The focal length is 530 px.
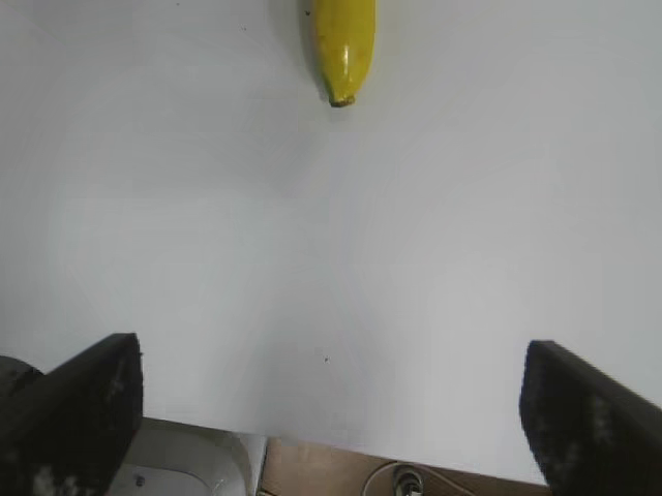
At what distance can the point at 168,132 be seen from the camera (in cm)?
31.6

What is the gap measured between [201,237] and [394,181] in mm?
121

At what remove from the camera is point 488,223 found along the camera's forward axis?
32.1 centimetres

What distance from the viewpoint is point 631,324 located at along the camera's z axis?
32.6 cm

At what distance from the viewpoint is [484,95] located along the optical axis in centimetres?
31.7

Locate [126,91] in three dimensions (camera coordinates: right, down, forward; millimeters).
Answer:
(-122, -85, 314)

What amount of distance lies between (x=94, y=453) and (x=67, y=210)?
25.3cm

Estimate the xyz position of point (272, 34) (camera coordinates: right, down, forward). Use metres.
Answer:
(-0.036, -0.119, 0.314)

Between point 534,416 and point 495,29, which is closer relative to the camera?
point 534,416

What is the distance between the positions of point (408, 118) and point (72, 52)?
20.0 centimetres

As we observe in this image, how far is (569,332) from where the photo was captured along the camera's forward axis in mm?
326

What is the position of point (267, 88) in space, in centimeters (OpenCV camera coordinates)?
(-4.0, -8.8, 31.5)

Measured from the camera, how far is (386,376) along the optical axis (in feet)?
1.072

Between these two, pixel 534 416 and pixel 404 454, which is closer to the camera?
pixel 534 416

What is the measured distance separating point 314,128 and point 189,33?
3.59 inches

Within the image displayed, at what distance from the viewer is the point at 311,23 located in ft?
1.028

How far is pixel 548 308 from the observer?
1.067ft

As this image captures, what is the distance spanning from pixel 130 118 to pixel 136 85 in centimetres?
2.0

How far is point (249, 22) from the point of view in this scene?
1.028ft

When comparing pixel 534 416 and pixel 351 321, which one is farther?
pixel 351 321

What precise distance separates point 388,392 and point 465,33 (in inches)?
8.69
